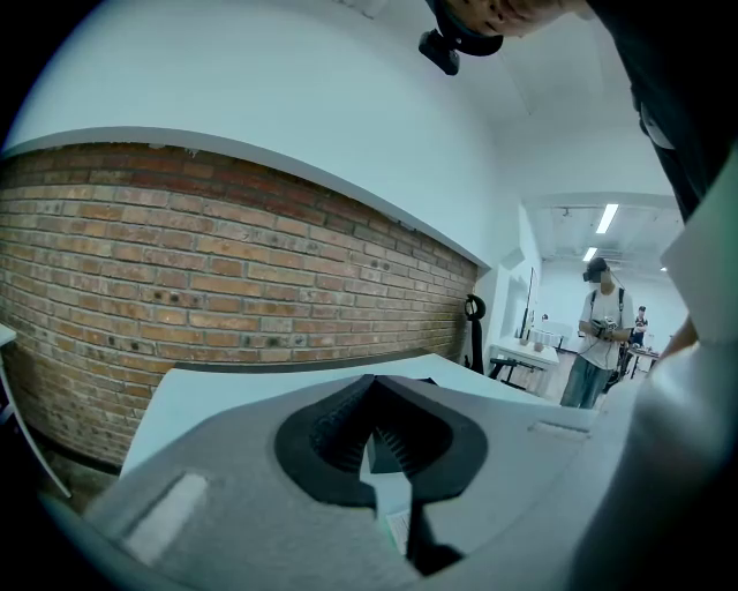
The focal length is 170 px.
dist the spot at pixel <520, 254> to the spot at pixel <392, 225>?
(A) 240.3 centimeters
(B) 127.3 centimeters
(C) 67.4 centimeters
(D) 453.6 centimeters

(B)

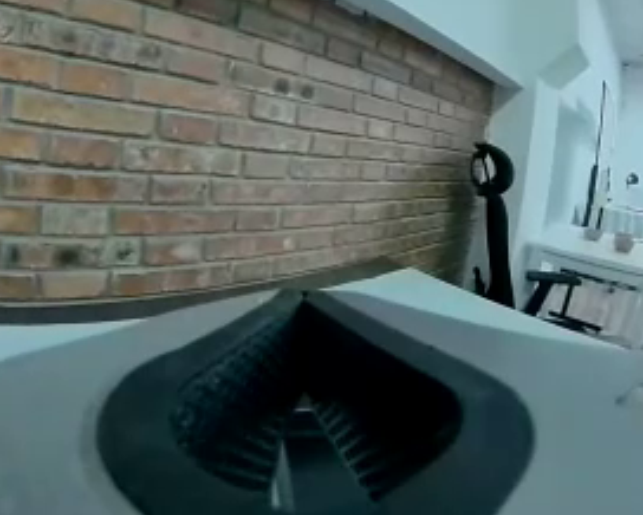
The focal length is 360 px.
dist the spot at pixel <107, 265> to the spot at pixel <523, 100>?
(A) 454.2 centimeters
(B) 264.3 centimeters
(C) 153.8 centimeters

(C)

